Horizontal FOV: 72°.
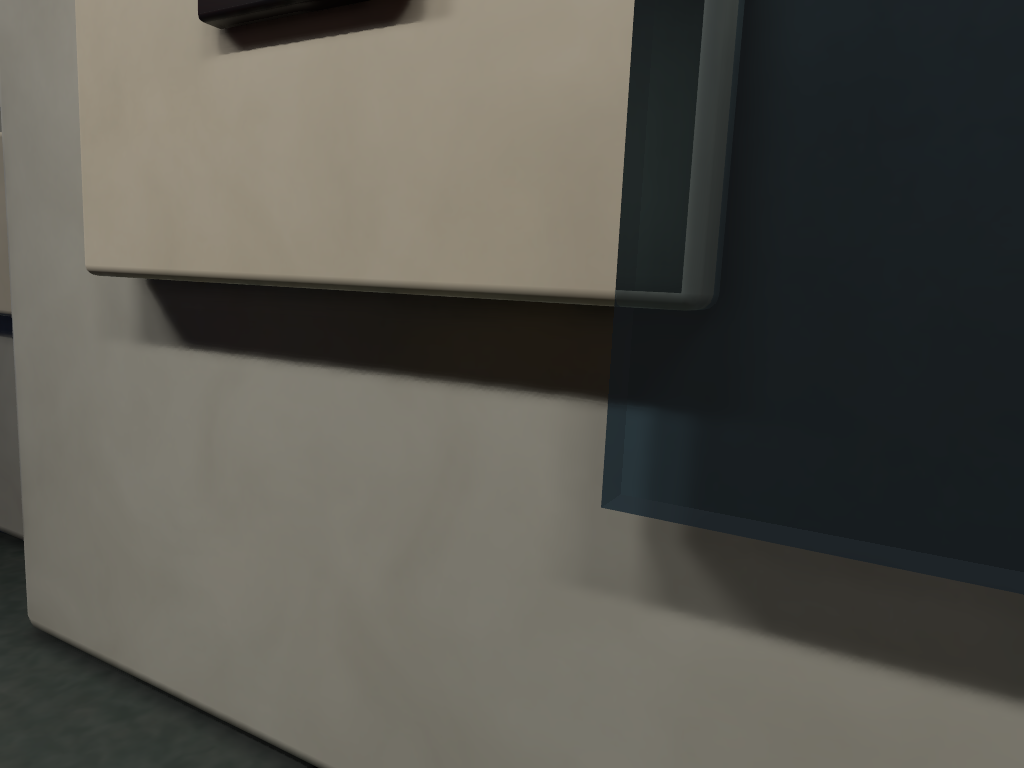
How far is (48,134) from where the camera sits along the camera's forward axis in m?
1.58

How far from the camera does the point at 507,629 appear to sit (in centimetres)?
111.1

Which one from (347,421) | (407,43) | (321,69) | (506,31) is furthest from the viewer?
(347,421)

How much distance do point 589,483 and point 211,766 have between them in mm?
1008

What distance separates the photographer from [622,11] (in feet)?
2.64

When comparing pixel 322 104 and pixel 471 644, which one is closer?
pixel 322 104

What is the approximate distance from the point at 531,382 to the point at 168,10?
872mm

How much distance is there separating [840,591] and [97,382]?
1.54 meters

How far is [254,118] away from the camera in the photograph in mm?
1101

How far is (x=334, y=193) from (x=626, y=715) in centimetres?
87.6

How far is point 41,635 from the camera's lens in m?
1.85

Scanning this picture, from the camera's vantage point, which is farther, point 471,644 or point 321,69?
point 471,644

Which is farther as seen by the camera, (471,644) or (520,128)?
(471,644)

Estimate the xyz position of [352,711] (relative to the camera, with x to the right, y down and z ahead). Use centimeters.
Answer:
(-29.4, 60.4, 129.7)

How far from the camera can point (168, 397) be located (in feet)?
4.81

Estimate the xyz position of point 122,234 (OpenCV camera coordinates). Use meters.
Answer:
(-0.715, -0.275, 1.292)

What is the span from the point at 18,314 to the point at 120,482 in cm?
52.5

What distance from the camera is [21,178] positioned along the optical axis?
64.92 inches

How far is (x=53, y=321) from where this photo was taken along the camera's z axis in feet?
5.39

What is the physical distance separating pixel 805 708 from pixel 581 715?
0.33 meters

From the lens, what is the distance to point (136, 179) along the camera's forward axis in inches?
49.47

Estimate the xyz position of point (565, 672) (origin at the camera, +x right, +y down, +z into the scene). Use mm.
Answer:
(81, 438, 1068)

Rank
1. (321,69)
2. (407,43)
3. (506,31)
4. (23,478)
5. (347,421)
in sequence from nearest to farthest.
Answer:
(506,31)
(407,43)
(321,69)
(347,421)
(23,478)
